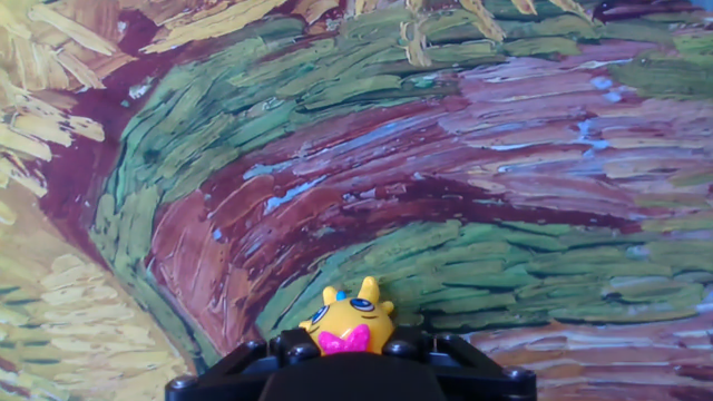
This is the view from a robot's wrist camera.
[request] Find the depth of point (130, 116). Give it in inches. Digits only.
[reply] 11.8
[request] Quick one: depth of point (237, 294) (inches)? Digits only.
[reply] 12.0
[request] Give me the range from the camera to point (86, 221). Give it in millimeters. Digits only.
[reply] 306
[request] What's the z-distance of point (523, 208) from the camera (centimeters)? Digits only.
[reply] 29.3
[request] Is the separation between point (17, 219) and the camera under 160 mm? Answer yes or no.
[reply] No
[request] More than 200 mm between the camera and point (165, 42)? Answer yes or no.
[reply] Yes
